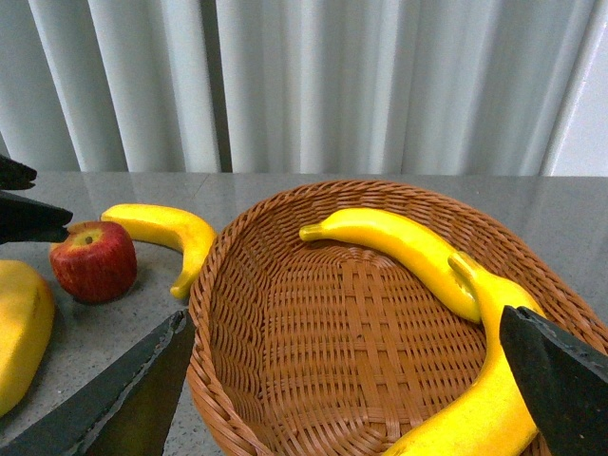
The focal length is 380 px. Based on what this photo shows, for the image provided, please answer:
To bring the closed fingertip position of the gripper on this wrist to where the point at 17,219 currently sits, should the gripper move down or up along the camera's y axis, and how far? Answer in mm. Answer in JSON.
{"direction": "up", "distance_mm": 32}

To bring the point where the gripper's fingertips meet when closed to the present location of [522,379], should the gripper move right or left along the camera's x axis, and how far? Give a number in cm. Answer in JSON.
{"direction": "right", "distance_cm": 4.6}

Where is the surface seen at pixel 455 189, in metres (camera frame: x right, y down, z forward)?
(0.233, -0.067, 0.582)

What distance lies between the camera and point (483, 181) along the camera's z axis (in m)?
0.607

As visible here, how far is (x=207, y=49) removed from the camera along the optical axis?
55.9 centimetres

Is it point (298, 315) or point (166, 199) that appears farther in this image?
point (166, 199)

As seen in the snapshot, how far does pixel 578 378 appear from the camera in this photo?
0.077 m

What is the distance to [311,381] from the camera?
0.844 ft

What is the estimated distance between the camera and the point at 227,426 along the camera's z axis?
16.8cm

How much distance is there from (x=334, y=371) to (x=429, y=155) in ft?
1.580

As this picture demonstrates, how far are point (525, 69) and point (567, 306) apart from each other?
0.467 meters

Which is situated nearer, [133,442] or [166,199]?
[133,442]

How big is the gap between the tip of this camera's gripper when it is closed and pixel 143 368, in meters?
0.047

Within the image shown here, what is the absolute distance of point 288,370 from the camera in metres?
0.265

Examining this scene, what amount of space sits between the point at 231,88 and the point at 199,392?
497 mm

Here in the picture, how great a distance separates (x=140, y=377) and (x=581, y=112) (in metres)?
0.708

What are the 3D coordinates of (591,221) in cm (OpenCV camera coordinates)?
(37.2, -1.4, 48.6)

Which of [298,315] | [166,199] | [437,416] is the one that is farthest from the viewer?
[166,199]

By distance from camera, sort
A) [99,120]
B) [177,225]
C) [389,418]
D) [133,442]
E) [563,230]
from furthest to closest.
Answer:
[99,120] > [563,230] > [177,225] > [389,418] > [133,442]

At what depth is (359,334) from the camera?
11.62 inches

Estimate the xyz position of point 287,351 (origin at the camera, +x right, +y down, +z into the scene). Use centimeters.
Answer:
(-1.3, 8.8, 27.9)

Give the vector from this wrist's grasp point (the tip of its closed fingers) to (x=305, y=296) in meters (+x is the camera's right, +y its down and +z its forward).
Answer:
(-0.007, 0.034, 0.233)

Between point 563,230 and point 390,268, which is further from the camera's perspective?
point 563,230

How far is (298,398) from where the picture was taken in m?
0.246

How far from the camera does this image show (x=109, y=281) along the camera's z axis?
332mm

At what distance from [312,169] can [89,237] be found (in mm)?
386

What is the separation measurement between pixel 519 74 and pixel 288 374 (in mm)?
575
